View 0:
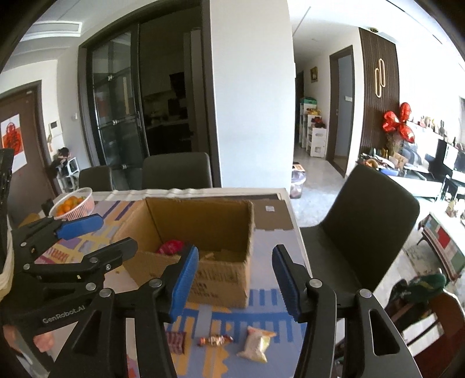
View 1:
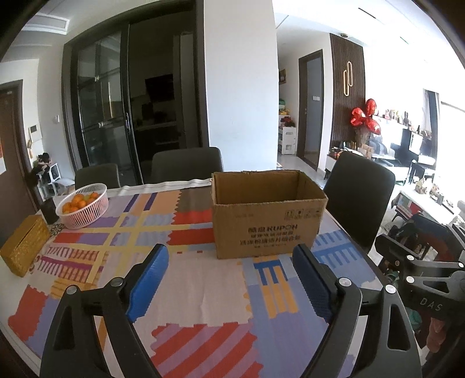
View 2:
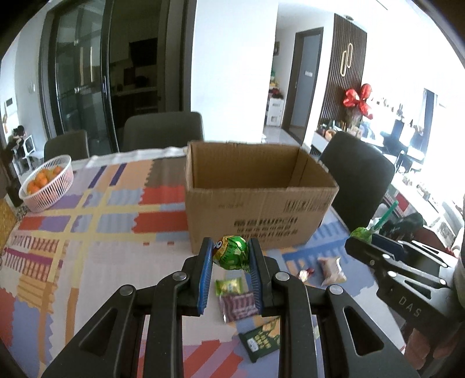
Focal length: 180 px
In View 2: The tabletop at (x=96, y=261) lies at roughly 0.258 m from the camera.
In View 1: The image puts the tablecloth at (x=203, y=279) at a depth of 0.340 m.
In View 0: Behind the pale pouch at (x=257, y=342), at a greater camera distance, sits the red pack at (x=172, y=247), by 0.164 m.
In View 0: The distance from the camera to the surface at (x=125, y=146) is 1.561 m.
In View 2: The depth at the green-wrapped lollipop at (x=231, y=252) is 0.108 m.
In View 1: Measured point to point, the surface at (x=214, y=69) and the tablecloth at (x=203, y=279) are 1.415 m apart.
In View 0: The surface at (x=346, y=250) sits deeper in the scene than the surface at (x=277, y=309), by 0.317 m.
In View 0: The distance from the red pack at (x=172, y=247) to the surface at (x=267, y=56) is 1.328 m.
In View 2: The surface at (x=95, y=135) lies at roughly 1.274 m from the camera.
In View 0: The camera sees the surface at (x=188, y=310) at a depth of 0.285 m.
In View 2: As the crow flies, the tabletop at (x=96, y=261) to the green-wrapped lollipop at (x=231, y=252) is 0.314 m.
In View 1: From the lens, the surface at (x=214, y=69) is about 1.134 m away.
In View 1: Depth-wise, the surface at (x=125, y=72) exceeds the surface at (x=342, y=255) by 0.746 m.
